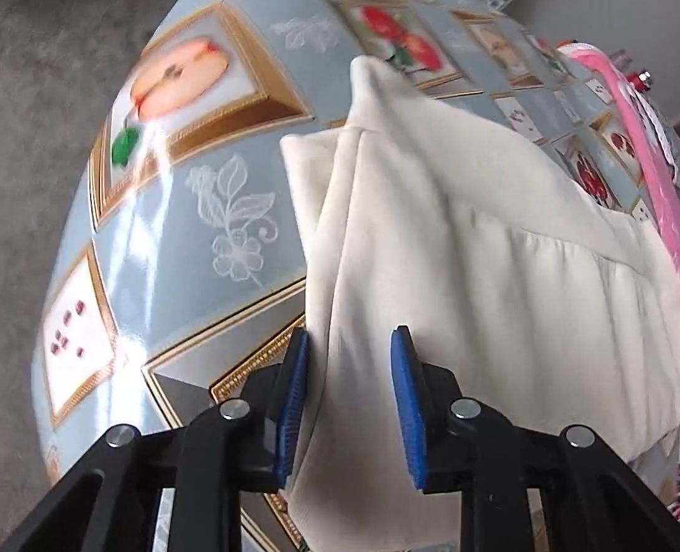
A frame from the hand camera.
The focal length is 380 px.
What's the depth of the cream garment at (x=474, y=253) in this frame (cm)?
The camera is 18.3cm from the cream garment at (x=474, y=253).
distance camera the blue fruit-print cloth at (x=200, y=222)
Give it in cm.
The depth is 15.5cm.
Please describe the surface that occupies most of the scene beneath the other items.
It is a table surface with a glossy blue-grey covering printed with fruit, flowers and gold frames.
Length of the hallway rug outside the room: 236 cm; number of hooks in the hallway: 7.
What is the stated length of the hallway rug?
236 cm
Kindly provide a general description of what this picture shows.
A black gripper with blue pads on its jaws is positioned over a cream fabric item lying on a shiny, patterned table covering, with a pink object at the right edge.
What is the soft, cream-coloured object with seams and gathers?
A piece of fabric, apparently a garment
